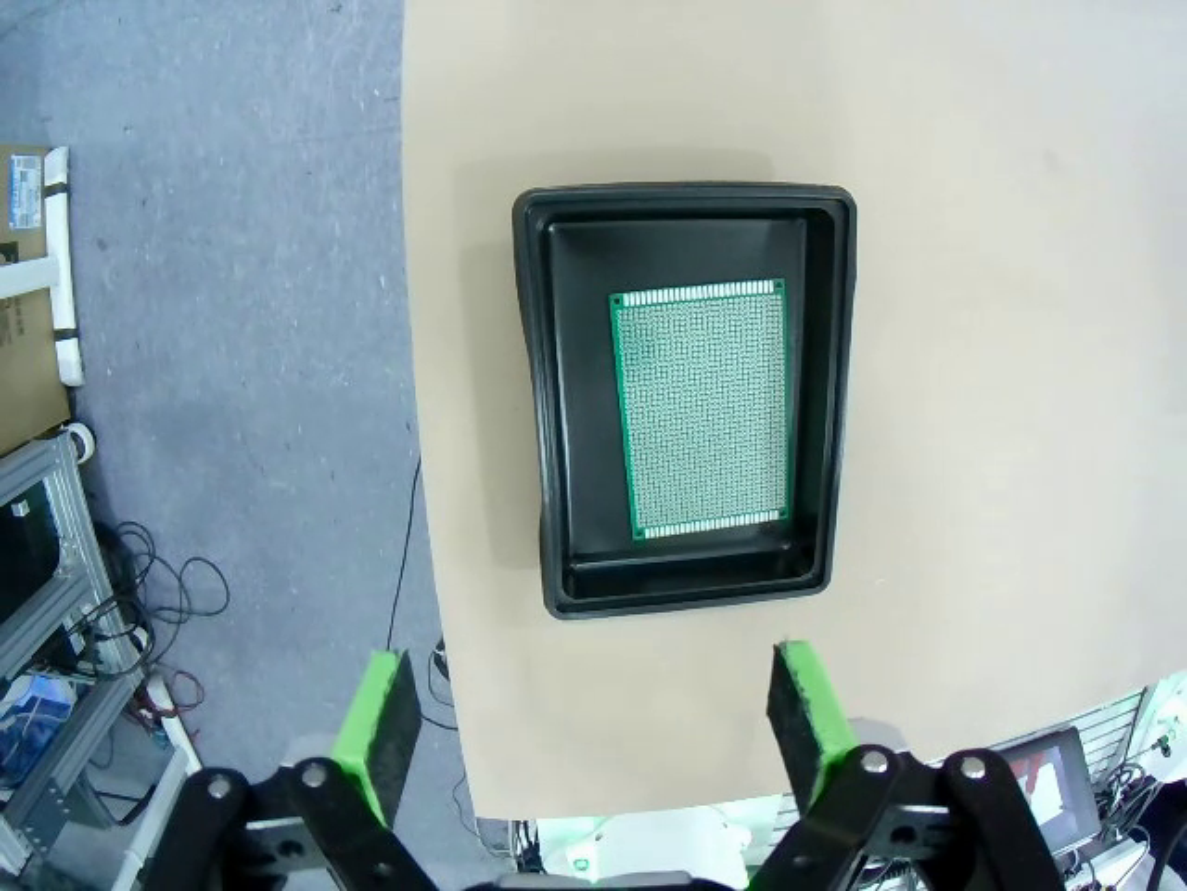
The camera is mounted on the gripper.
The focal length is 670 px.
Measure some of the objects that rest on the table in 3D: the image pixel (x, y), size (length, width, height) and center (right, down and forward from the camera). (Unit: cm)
1. black plastic tray: [577, 245], [18.9, 13.9, 3.4], [4.1, -1.7, 28.8] cm

